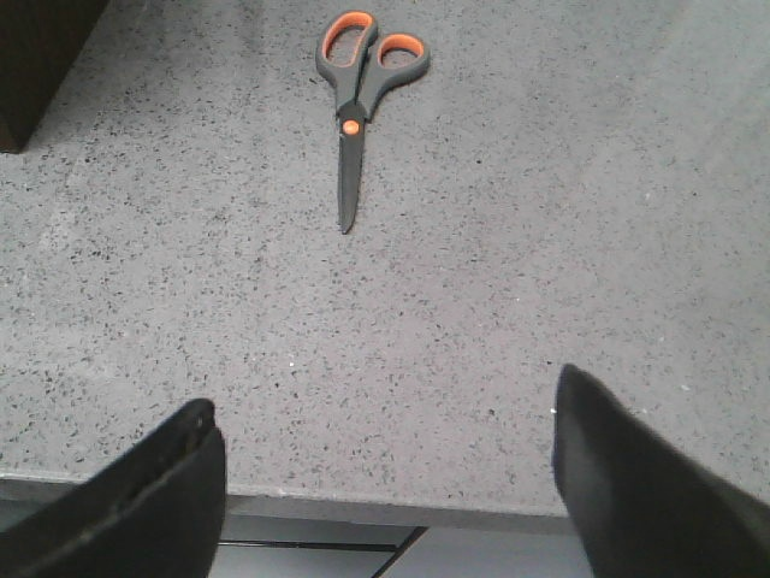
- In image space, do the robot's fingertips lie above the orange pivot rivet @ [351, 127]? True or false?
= False.
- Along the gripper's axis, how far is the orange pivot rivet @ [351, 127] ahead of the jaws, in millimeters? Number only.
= 289
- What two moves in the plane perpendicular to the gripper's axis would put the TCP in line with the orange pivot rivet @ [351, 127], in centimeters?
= left: 2.4, up: 2.7
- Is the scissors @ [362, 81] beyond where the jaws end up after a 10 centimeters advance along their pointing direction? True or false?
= True.
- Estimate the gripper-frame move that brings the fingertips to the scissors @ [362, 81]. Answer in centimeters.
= left: 1.8, up: 5.2, forward: 33.1
